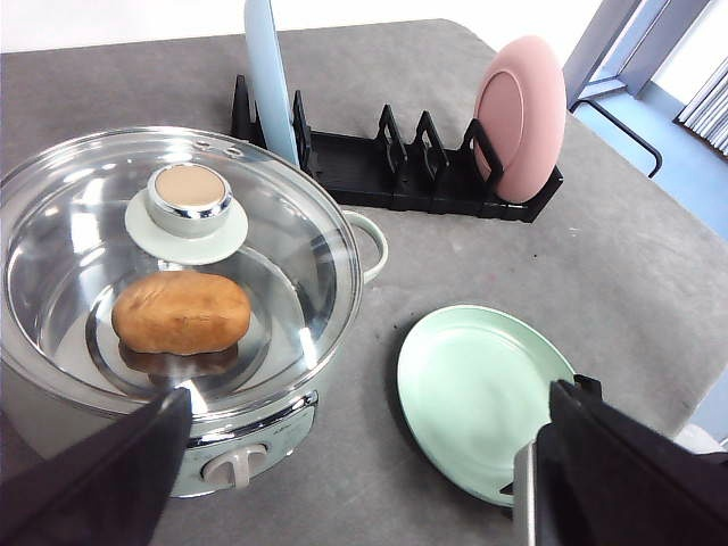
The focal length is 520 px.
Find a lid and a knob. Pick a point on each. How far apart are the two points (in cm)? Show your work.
Lid: pixel (72, 256), depth ~ 38.5 cm
Knob: pixel (231, 469), depth ~ 30.5 cm
Difference across the image ~ 19.0 cm
Depth difference = 38.5 - 30.5 = 8.0 cm
Total distance = sqrt(difference across the image**2 + depth difference**2) = sqrt(19.0**2 + 8.0**2) = 20.6 cm
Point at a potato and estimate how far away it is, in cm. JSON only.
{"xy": [173, 312], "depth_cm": 36.3}
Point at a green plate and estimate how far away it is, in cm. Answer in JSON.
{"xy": [476, 370], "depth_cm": 53.3}
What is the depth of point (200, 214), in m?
0.30
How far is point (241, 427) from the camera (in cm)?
29.3
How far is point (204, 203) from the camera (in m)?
0.30
